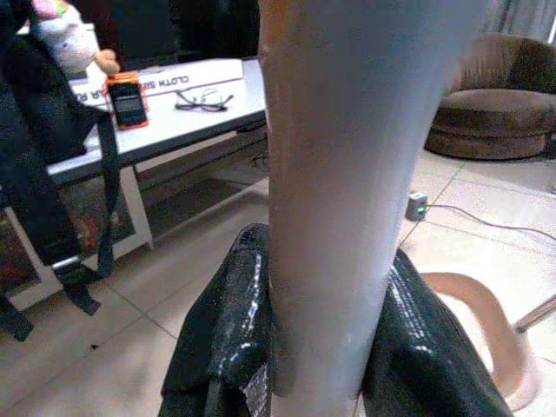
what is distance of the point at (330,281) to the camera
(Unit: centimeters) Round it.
6cm.

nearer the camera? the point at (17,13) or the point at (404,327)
The point at (404,327) is closer to the camera.

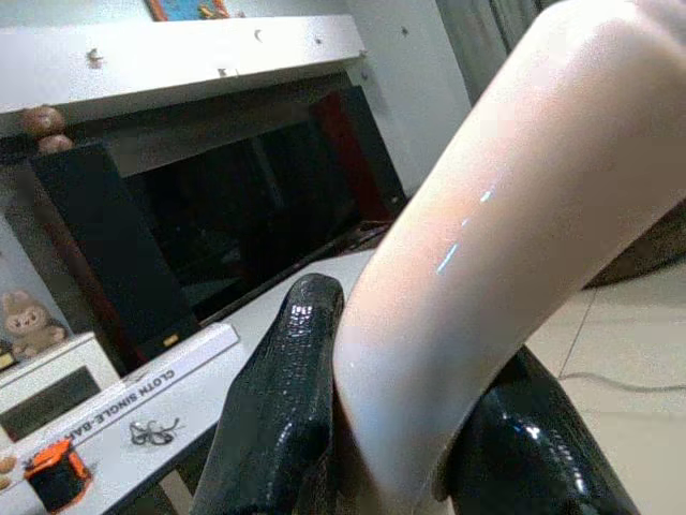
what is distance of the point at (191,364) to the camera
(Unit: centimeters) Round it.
102cm.

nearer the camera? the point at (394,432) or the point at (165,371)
The point at (394,432) is closer to the camera.

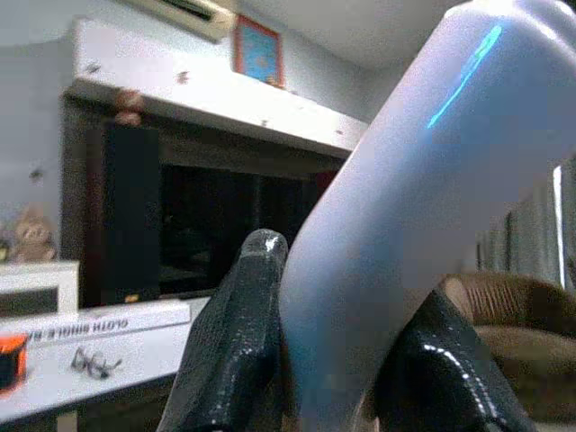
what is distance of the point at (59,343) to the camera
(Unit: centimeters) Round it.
87cm.

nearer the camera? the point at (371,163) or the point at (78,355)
The point at (371,163) is closer to the camera.

